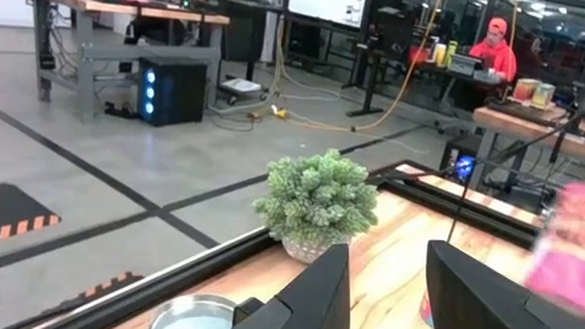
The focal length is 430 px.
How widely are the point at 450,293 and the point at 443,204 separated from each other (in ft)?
2.505

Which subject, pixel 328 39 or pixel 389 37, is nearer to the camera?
pixel 389 37

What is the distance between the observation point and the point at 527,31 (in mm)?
3964

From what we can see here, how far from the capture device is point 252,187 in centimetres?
289.5

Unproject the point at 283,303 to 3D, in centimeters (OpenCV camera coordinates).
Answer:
(-0.1, 2.3, 7.1)

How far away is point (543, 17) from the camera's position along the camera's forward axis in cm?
386.8

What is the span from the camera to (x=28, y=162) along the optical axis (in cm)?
277.3

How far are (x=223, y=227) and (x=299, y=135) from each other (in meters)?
1.915

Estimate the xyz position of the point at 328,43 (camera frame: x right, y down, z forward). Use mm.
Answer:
(460, -1496, 5377)

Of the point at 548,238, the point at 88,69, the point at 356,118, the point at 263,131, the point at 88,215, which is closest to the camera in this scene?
the point at 548,238

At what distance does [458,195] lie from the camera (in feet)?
2.752

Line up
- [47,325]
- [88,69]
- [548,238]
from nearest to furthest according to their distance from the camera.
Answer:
[548,238] → [47,325] → [88,69]

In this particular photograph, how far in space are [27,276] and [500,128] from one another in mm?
2042

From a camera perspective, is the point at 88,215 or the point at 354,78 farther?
the point at 354,78

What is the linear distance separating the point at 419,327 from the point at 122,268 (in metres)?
1.711

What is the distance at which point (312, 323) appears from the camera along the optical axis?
6.3 cm

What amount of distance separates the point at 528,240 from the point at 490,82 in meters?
2.960

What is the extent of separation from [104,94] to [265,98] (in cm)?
165.0

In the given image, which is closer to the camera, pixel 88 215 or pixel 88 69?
pixel 88 215

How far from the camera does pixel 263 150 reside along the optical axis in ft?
11.907

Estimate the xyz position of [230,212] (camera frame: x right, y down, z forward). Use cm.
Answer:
(-34.8, 28.0, 252.1)

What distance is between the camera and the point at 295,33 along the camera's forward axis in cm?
549.9

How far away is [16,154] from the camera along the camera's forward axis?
9.349ft
